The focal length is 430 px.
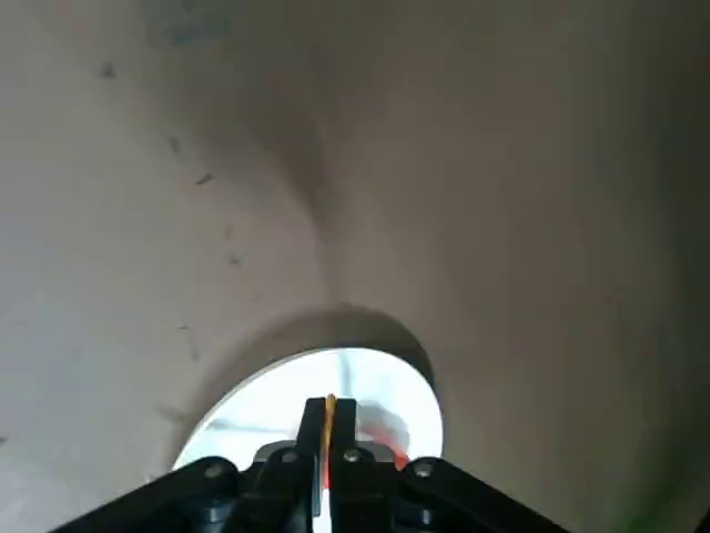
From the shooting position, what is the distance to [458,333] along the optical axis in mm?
304

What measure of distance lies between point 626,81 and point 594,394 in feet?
0.927

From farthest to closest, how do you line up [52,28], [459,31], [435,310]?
[435,310], [459,31], [52,28]

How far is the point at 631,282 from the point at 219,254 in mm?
380

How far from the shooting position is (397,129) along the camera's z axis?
0.243 metres

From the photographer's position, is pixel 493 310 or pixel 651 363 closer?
pixel 493 310

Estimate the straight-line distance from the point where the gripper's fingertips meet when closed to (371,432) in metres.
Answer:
0.129

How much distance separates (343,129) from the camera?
22.7 centimetres

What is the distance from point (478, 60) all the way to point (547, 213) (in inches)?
4.97

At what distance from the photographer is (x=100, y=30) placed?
0.550 ft

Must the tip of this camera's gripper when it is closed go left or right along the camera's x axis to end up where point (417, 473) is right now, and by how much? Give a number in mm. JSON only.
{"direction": "right", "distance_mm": 23}

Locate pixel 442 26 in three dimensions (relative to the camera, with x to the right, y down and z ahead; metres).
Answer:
(0.048, -0.137, 0.242)

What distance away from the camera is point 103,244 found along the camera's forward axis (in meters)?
0.185

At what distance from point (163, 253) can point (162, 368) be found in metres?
0.057

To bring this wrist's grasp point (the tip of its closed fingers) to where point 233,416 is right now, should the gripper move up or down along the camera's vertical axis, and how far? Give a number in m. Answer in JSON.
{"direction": "down", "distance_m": 0.023}

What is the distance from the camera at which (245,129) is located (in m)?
0.203

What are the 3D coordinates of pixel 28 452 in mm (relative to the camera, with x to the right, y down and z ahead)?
(-146, 82, 189)

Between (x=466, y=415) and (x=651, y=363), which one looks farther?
(x=651, y=363)

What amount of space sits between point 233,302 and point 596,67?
11.93 inches

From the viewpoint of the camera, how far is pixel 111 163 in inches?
7.08

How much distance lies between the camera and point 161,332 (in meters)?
0.206

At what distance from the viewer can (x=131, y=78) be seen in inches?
6.94

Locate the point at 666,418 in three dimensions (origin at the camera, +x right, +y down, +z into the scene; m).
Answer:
(0.373, 0.180, 0.514)

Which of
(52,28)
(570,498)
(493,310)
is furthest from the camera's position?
(570,498)

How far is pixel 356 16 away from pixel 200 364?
19.4 cm

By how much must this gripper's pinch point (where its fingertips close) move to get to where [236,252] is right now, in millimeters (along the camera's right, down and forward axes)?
(-51, -62, 59)

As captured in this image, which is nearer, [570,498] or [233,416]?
[233,416]
